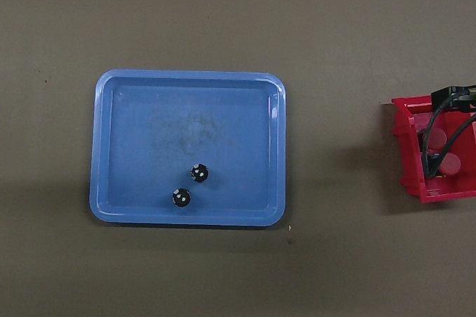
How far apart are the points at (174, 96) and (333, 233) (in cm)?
37.1
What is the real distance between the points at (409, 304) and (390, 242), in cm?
10.6
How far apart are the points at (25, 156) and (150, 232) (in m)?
0.259
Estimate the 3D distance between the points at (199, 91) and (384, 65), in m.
0.342
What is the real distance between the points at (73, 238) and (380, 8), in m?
0.691
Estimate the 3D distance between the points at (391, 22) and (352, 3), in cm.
8.0
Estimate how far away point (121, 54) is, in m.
0.877
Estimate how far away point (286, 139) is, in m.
0.830
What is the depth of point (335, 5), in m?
0.883
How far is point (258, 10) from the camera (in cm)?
88.4
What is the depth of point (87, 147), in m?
0.846
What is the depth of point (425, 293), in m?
0.819
